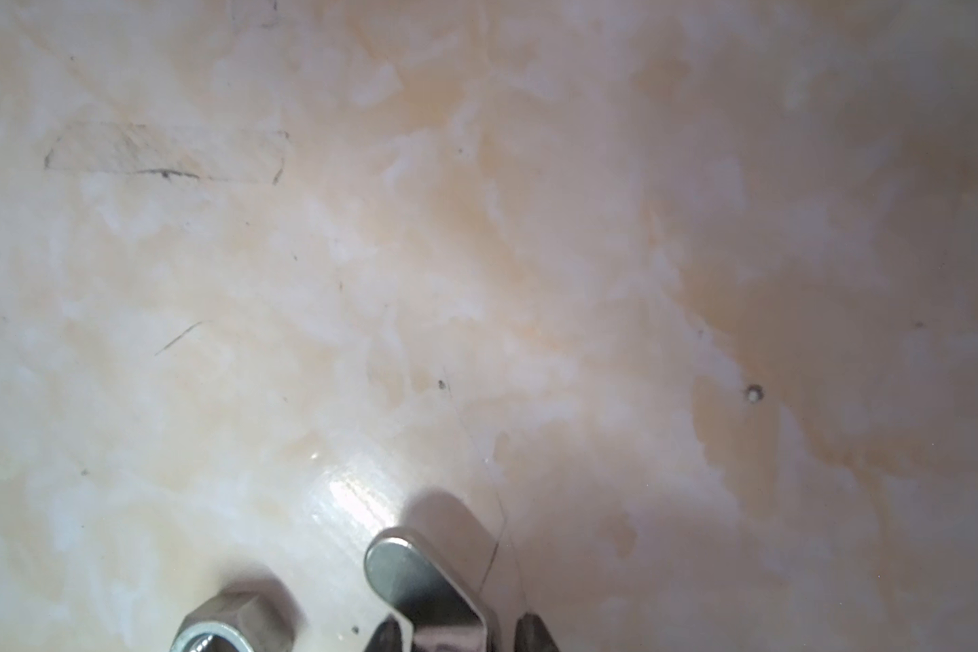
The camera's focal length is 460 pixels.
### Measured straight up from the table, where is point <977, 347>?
0 millimetres

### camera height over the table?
104 millimetres

